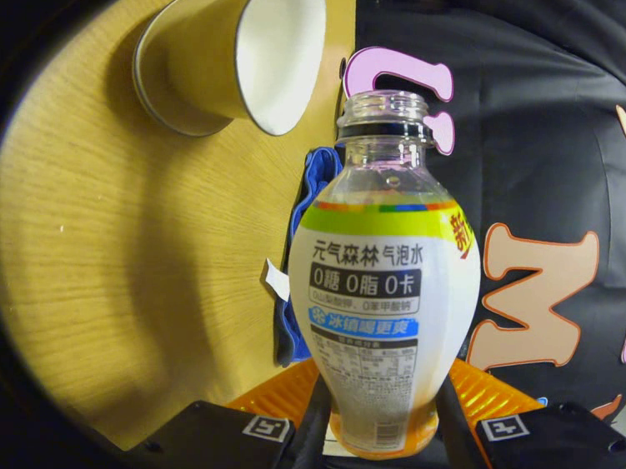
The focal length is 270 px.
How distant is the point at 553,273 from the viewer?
39.3 cm

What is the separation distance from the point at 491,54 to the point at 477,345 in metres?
0.741

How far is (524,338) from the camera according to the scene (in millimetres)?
399

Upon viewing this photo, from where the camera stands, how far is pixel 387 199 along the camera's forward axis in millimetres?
63

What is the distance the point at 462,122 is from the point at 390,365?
574 mm

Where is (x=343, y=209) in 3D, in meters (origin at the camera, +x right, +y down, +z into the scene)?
(0.007, -0.007, 0.065)

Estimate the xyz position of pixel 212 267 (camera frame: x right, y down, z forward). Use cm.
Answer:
(-8.8, 3.1, 21.7)

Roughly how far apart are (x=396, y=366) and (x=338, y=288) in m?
0.030

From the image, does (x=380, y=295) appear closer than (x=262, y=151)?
Yes

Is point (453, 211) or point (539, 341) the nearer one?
point (453, 211)

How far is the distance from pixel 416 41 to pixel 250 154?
50.4cm

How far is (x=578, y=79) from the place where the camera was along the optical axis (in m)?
0.290

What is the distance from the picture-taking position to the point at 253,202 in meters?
0.277

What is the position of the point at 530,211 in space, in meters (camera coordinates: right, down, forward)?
(0.449, -0.059, 0.423)

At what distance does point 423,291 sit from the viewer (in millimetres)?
56

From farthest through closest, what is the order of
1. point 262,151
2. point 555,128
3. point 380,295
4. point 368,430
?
point 555,128 → point 262,151 → point 368,430 → point 380,295

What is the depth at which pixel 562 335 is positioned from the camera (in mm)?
366

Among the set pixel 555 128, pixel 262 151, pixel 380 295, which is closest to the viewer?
pixel 380 295

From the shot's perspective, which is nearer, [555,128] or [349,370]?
[349,370]

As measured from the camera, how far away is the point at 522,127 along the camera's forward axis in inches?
16.12

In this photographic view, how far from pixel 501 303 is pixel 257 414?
53.9 centimetres

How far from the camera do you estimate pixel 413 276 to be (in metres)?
0.056

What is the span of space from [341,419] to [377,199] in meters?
0.104
